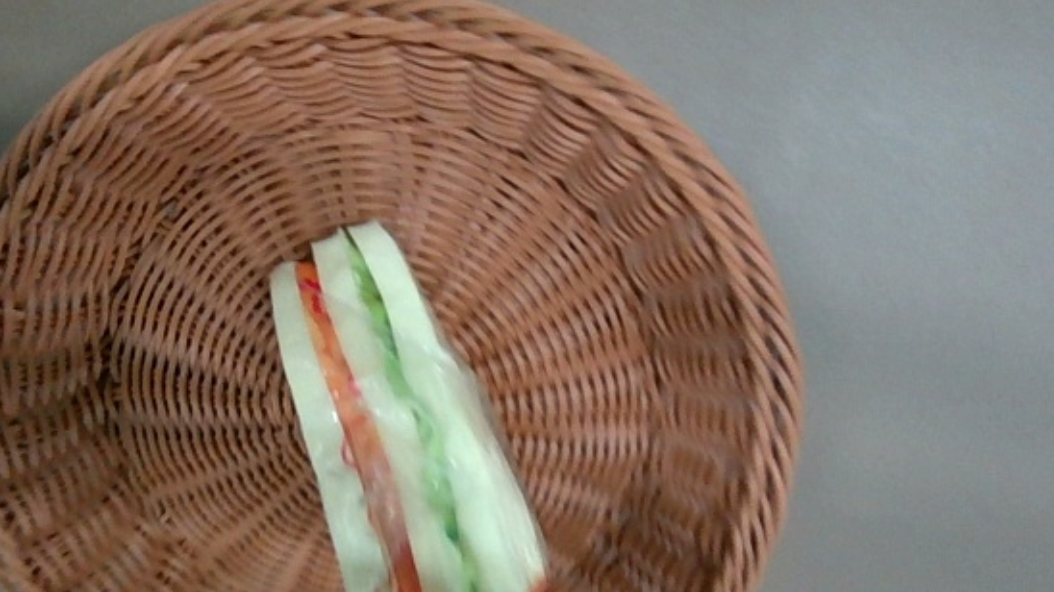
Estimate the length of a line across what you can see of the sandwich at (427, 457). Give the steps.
Actual span ~ 5.6 cm
Opposite edges: (320, 487), (498, 438)
Span in pixels = sqrt((498 - 320)**2 + (487 - 438)**2) = 185 px
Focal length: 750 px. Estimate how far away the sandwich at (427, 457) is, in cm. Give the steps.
Depth = focal length * actual span / span in pixels = 750 * 5.6 / 185 = 22.7 cm
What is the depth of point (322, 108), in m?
0.263
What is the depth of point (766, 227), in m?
0.288
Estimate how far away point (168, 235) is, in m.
0.280
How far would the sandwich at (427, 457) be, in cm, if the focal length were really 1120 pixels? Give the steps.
Depth = focal length * actual span / span in pixels = 1120 * 5.6 / 185 = 33.9 cm
